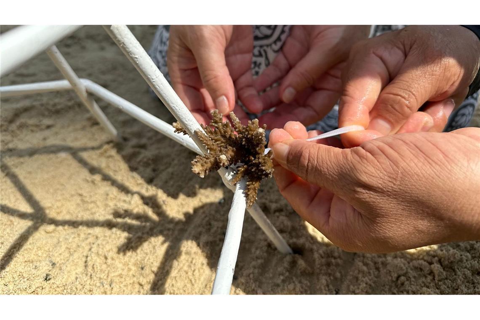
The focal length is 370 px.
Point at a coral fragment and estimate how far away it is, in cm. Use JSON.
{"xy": [233, 151], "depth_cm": 32.1}
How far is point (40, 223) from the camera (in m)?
0.45
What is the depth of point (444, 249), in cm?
42.0
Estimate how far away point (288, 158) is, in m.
0.34
